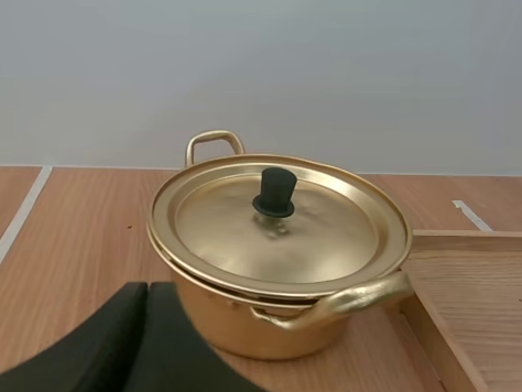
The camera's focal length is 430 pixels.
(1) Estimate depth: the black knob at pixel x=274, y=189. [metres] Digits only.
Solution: 0.272
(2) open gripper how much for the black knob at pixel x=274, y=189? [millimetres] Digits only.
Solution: 21
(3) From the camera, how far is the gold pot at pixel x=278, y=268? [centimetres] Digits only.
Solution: 24.2
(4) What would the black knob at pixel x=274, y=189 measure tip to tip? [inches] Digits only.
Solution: 1.3
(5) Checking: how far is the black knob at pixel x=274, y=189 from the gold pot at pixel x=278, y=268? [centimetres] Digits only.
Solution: 5.4
